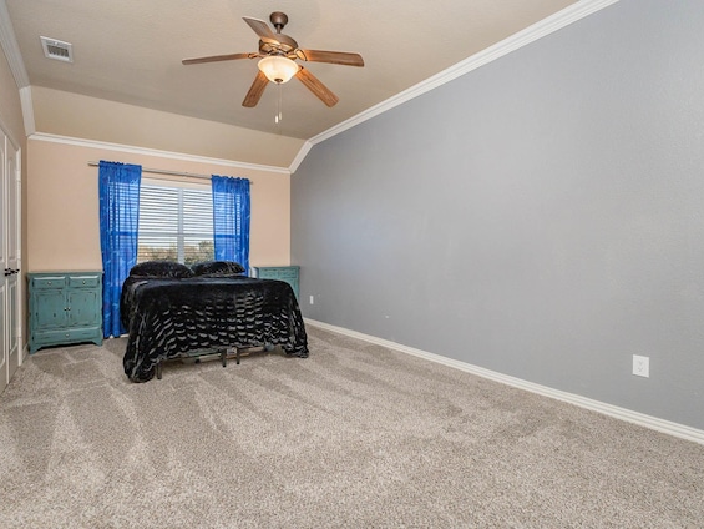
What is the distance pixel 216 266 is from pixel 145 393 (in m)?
2.46

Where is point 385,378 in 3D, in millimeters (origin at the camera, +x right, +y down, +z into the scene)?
(277, 955, 3164)

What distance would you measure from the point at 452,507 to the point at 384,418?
33.8 inches

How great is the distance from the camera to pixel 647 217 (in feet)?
7.69

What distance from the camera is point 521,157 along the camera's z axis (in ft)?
9.78

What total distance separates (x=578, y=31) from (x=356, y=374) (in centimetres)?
303

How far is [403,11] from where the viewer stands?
104 inches

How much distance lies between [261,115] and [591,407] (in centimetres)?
435

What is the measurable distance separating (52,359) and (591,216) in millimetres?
4812

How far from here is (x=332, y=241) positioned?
5185 mm

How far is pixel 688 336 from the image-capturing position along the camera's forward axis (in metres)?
2.20

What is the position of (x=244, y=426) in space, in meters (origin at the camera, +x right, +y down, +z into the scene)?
(-0.65, 0.97, 2.25)

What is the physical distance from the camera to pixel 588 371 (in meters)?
2.60

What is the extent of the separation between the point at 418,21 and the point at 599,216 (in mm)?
1861

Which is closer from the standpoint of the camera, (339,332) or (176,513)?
(176,513)

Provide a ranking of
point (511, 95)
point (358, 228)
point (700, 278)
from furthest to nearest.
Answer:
point (358, 228), point (511, 95), point (700, 278)

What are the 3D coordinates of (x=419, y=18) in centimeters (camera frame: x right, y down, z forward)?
(48, -176, 270)

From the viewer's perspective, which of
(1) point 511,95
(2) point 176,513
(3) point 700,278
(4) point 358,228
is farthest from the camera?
(4) point 358,228

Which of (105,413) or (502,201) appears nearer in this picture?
(105,413)

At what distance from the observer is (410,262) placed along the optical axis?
3.94m

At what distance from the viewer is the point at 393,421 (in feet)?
7.74

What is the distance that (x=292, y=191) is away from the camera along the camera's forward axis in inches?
242

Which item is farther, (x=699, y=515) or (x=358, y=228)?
(x=358, y=228)
